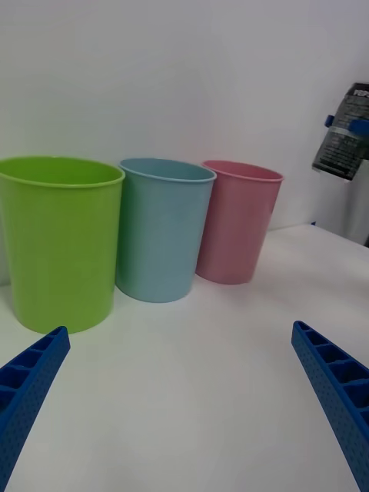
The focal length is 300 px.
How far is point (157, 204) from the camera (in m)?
0.451
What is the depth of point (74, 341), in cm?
42.3
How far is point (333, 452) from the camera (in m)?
0.330
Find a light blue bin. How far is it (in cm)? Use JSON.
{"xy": [163, 216], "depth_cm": 46.0}
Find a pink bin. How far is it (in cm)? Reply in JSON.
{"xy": [241, 205], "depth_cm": 54.9}
